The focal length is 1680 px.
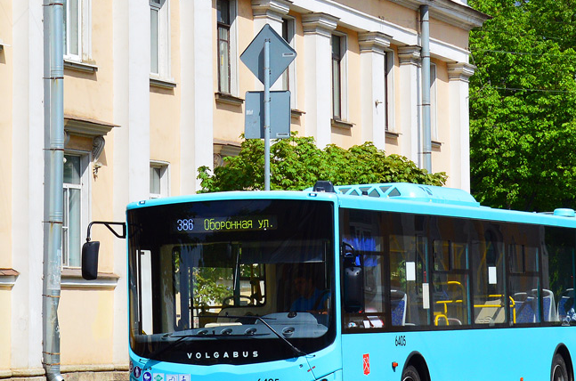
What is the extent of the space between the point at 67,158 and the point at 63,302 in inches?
101

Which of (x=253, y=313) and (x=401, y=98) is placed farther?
(x=401, y=98)

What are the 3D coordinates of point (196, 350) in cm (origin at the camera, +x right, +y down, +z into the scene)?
(-91, 158, 1684)

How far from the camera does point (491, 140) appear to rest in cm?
5166

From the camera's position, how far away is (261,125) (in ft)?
61.4

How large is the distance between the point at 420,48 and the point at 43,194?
18311 millimetres

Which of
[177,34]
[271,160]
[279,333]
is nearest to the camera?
[279,333]

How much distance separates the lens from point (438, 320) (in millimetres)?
18669

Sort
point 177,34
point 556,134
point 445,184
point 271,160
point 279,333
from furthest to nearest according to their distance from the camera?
point 556,134, point 445,184, point 177,34, point 271,160, point 279,333

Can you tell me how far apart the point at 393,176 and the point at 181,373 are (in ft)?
43.2

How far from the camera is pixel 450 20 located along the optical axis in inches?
1781

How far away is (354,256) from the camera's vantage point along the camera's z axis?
56.1ft

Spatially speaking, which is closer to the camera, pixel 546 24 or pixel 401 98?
pixel 401 98

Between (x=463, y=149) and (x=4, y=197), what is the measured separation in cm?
2220

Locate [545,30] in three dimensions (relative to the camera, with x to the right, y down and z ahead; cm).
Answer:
(858, -533, 5601)

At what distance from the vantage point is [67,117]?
2795cm

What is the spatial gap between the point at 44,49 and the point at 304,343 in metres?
11.6

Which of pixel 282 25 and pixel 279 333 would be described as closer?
pixel 279 333

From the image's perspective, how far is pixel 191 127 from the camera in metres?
32.2

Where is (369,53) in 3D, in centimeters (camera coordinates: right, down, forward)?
(197, -329, 4045)

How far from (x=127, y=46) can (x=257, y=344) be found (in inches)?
550

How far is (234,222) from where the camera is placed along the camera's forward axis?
17.1 m

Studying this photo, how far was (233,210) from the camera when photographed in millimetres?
17095
